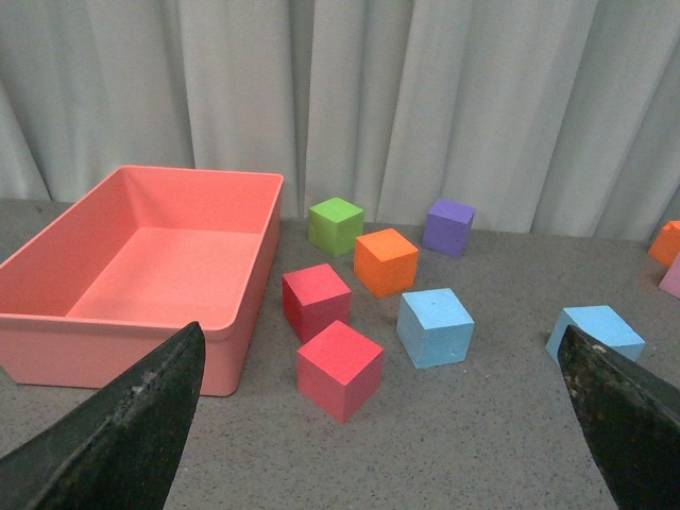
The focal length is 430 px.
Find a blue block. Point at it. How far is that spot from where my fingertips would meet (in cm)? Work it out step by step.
Where the fingertips would meet: pixel (382, 338), depth ≈ 10.2 cm
Blue block: pixel (436, 324), depth ≈ 43.6 cm
Forward = object depth − fingertip depth = 43.6 − 10.2 = 33.4 cm
Right of the fingertips ≈ 9.0 cm
Down from the fingertips ≈ 4.7 cm
Straight-line distance = √(forward² + right² + down²) = √(33.4² + 9.0² + 4.7²) = 34.9 cm
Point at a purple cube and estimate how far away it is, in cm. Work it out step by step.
Pixel: (449, 218)
Opposite edges: (441, 252), (454, 202)
Apparent span = √((454 − 441)² + (252 − 202)²) = 52 px
Physical span ≈ 7.9 cm
Distance = focal length × physical span ÷ apparent span = 430 × 7.9 ÷ 52 = 65.3 cm
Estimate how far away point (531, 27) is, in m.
0.554
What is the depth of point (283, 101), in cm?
63.2
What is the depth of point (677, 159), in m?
0.653
